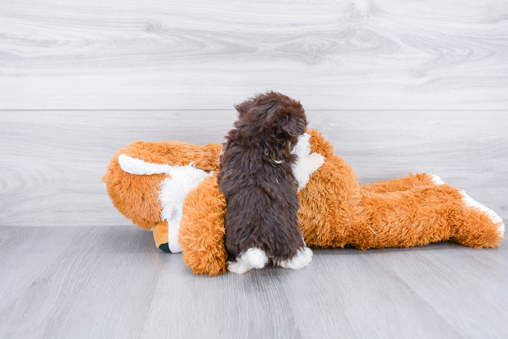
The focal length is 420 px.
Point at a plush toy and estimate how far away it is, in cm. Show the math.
Pixel: (323, 204)
Edges: (106, 185), (501, 219)
Size in pixels = √((501 − 106)² + (219 − 185)²) = 396 px
True size ≈ 66.5 cm
Distance = focal length × true size ÷ size in pixels = 420 × 66.5 ÷ 396 = 70.5 cm
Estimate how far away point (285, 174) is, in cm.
64.0
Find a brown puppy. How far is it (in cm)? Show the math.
Pixel: (263, 185)
Edges: (261, 267), (266, 93)
Size in pixels = √((266 − 261)² + (267 − 93)²) = 174 px
True size ≈ 26.1 cm
Distance = focal length × true size ÷ size in pixels = 420 × 26.1 ÷ 174 = 63.0 cm
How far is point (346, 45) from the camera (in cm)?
81.1
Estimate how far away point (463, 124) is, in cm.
85.4
